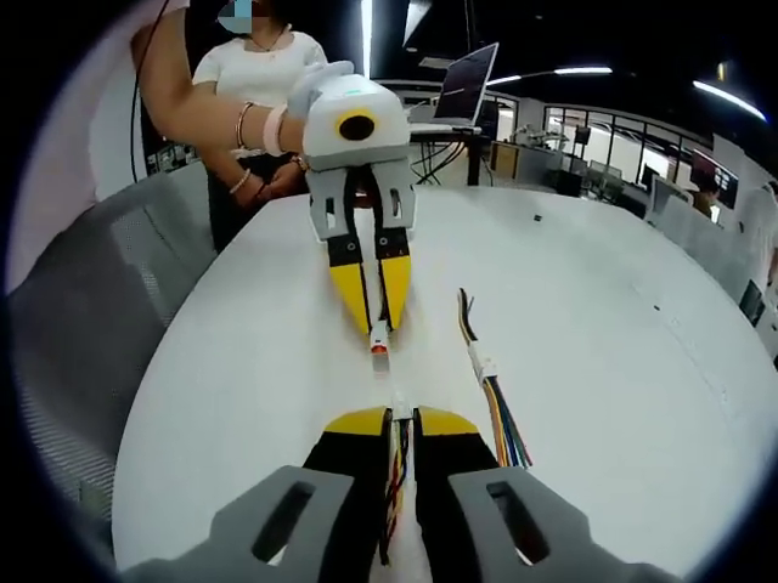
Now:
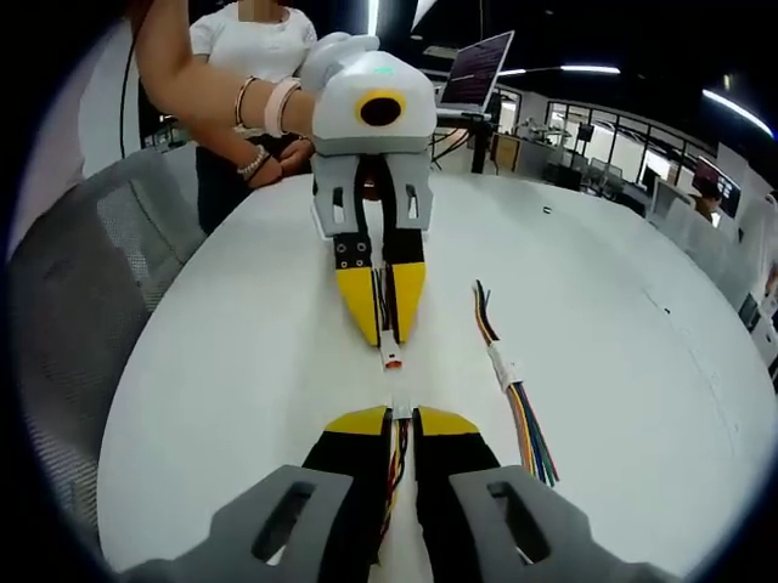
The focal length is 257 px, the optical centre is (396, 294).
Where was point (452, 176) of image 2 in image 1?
[448, 190]
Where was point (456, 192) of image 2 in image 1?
[449, 205]
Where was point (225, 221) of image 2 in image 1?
[233, 239]
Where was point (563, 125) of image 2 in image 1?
[560, 129]
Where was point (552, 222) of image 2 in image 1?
[543, 229]
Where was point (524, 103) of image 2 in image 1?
[521, 110]
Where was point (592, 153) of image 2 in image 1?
[591, 156]
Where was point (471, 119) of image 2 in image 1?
[461, 133]
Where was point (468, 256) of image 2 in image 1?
[456, 266]
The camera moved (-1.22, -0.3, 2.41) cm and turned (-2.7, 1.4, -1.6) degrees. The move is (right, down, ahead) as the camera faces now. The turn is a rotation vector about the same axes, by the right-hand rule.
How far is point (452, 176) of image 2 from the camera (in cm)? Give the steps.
Same point in image 1: (448, 190)
Lens distortion: too large to triangulate
Depth ≈ 51.1 cm
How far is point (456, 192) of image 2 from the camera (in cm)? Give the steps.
Same point in image 1: (449, 205)
Lens distortion: too large to triangulate
Depth ≈ 41.4 cm
